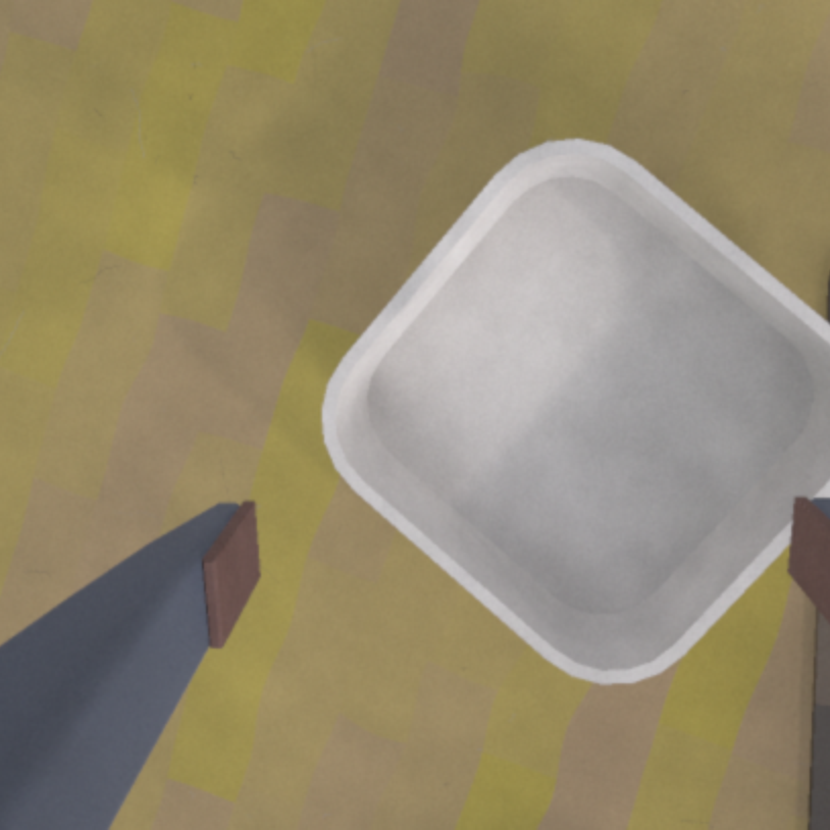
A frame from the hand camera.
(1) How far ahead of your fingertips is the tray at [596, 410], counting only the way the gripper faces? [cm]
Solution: 8.8
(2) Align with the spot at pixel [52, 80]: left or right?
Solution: left
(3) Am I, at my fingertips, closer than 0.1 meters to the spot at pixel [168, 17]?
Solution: Nope
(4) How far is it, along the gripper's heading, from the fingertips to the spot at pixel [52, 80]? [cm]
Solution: 12.7
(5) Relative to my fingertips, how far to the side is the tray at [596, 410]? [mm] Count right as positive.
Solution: 28
